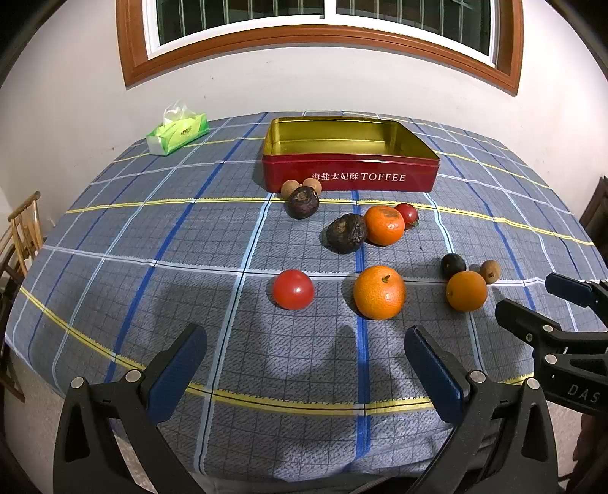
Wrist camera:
<question>Taking 300 millimetres as the threshold, is the green tissue pack near (177, 133) beyond it from the camera?</question>
<answer>Yep.</answer>
<question>How long would a straight line from the red tomato near (293, 289) to the green tissue pack near (177, 133) be? In mm, please.</question>
<answer>467</answer>
<question>In this image, which is closer: the checked tablecloth near (151, 236) or the red tomato near (293, 289)?</question>
<answer>red tomato</answer>
<question>what is distance of the red TOFFEE tin near (351, 177) to the camera
In mm, please.</question>
<answer>272</answer>
<question>Depth estimate for pixel (162, 430), please. In mm, please.</question>
<answer>111</answer>
